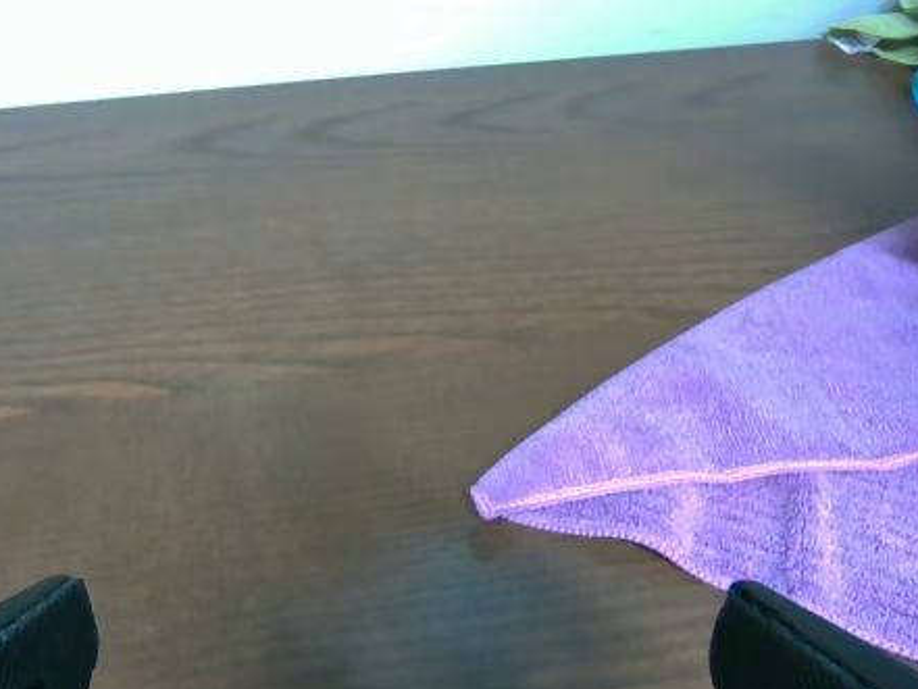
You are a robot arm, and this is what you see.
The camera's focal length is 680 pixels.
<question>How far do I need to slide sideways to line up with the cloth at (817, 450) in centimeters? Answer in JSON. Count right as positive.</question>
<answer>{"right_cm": 17.3}</answer>
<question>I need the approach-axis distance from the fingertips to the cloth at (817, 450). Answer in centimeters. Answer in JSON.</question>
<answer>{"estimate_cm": 16.4}</answer>
